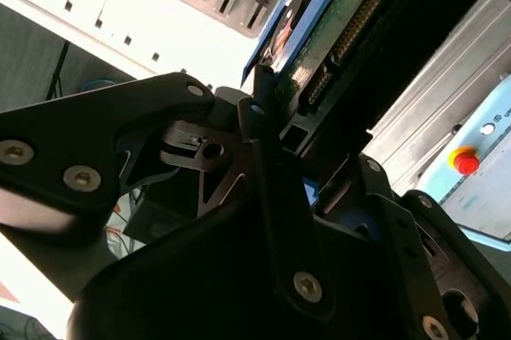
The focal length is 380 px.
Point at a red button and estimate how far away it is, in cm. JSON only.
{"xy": [466, 161], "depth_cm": 47.9}
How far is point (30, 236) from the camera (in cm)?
7.0
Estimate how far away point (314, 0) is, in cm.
14.5
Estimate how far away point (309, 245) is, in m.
0.077
